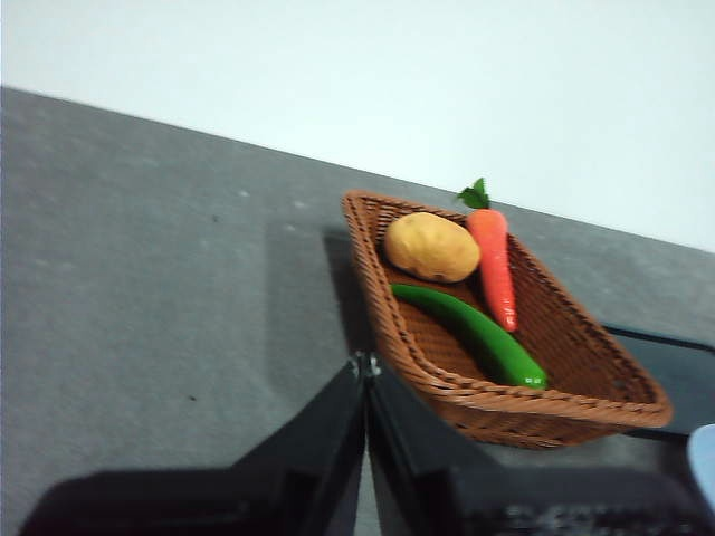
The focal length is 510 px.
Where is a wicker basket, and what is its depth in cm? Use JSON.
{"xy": [564, 413], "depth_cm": 28.7}
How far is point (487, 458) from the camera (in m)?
0.083
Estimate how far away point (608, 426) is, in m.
0.307
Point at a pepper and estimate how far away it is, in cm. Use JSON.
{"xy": [505, 360], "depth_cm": 35.8}
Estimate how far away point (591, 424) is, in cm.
30.8
